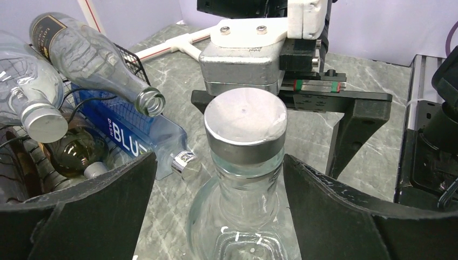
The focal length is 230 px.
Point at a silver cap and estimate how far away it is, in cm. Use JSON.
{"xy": [245, 116], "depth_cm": 8.8}
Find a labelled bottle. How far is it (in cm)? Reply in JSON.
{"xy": [31, 80], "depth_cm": 27.0}
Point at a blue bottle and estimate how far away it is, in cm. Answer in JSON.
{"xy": [142, 134], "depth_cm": 31.4}
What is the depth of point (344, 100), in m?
0.155
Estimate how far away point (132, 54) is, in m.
0.334
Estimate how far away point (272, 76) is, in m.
0.114
